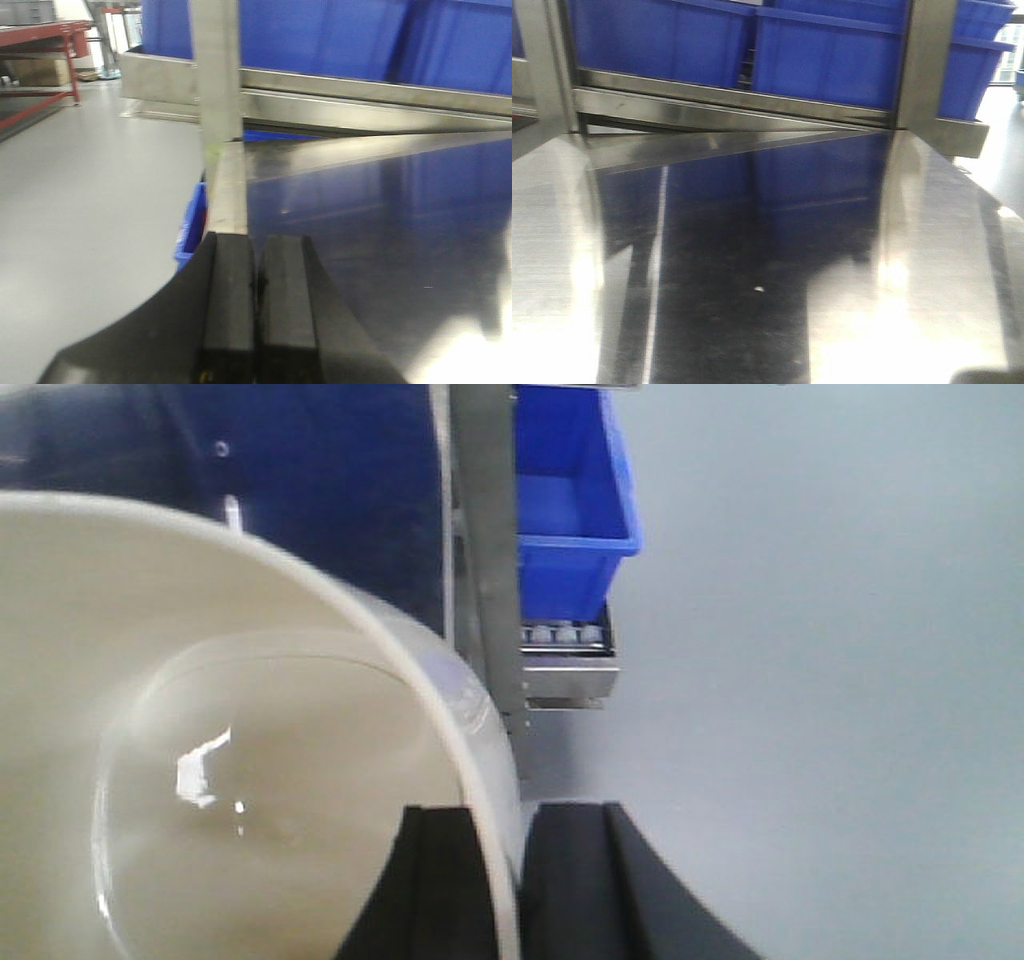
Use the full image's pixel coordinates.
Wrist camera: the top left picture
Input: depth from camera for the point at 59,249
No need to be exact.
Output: 1645 millimeters.
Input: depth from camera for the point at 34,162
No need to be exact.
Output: 2561 millimeters.
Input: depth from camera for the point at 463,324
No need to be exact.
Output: 279 millimeters.
